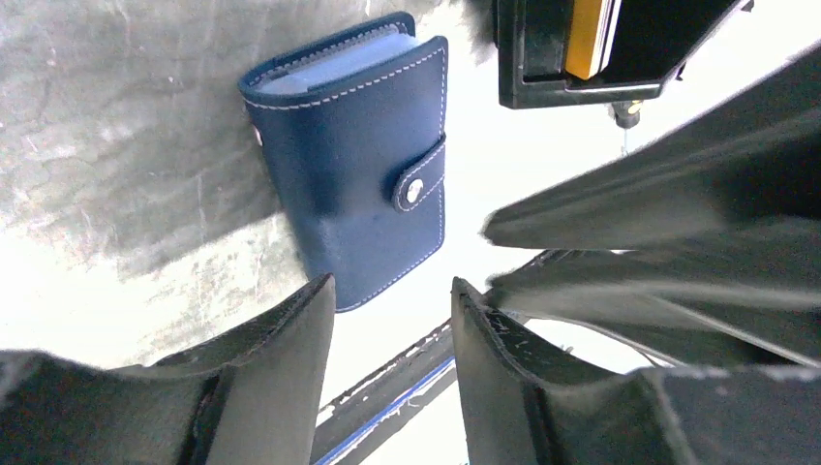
What lateral offset do the fingertips have to make up to be aligned with the card holder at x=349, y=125?
Answer: left: 13 mm
What's the remaining forward stroke to the card holder?
A: 52 mm
B: 97 mm
C: 28 mm
D: 180 mm
Answer: C
The metal snap stud at x=414, y=189: nearer than 76 mm to the end effector's fingertips?
A: Yes
B: No
Answer: A
